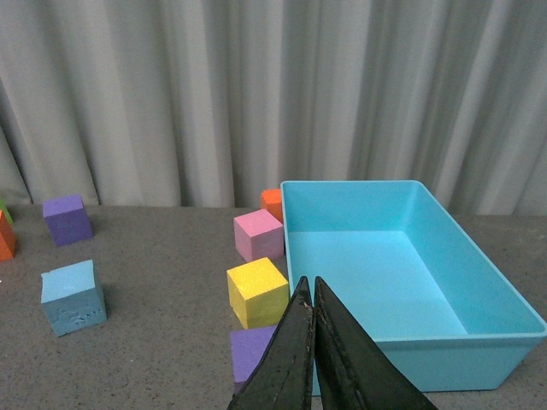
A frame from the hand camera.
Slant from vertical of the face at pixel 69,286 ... 88°
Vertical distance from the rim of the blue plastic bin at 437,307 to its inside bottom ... 9.8 centimeters
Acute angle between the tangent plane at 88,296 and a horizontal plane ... 85°
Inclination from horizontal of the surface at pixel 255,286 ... 2°
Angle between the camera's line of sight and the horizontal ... 29°
